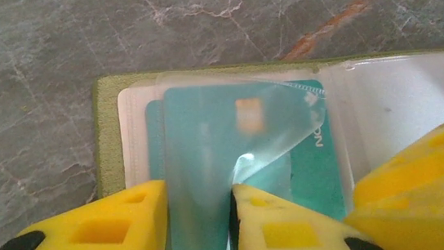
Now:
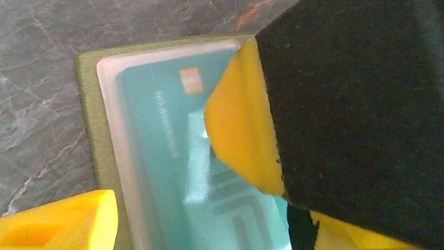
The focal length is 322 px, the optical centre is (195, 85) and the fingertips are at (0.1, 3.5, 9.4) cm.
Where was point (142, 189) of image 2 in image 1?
out of view
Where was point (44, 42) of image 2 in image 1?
[25, 101]
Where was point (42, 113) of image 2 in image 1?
[16, 198]
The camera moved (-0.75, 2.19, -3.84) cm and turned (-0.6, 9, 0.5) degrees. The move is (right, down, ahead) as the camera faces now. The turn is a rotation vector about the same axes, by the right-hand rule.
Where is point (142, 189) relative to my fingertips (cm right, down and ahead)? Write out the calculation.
In image 1: out of view, so can't triangulate
Estimated depth ≈ 12.1 cm
Right of the camera = (x − centre x) × depth / focal length = (142 − 195) × 12.1 / 322 = -2.0 cm
Down from the camera = (y − centre y) × depth / focal length = (189 − 85) × 12.1 / 322 = 3.9 cm
From the fingertips = (right, down, depth) − fingertips = (-2.0, 3.9, 12.1) − (0.1, 3.5, 9.4) = (-2.1, 0.4, 2.7) cm
Would the fingertips close on that exact spot? no
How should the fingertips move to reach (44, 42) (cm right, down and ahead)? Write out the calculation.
In image 1: (25, 101)
Lens distortion: small
Without the rotation = (25, 101) rotated by (0.6, -9, -0.5) degrees = (-46, 101)
Disparity in x = -46 − 44 = -90 px
Pixels from centre = -46 − 195 = -241 px
Depth = (focal length × move right − pixels from centre × move ahead) / disparity = (322 × (-0.75) − (-241) × (-3.84)) / (-90) = (-241.5 − 925.44) / (-90) = -1166.94 / (-90) = 13.0 cm
Right of the camera = (x − centre x) × depth / focal length = (44 − 195) × 13.0 / 322 = -6.1 cm
Down from the camera = (y − centre y) × depth / focal length = (42 − 85) × 13.0 / 322 = -1.7 cm
From the fingertips = (right, down, depth) − fingertips = (-6.1, -1.7, 13.0) − (0.1, 3.5, 9.4) = (-6.2, -5.2, 3.6) cm
Would the fingertips close on that exact spot? no
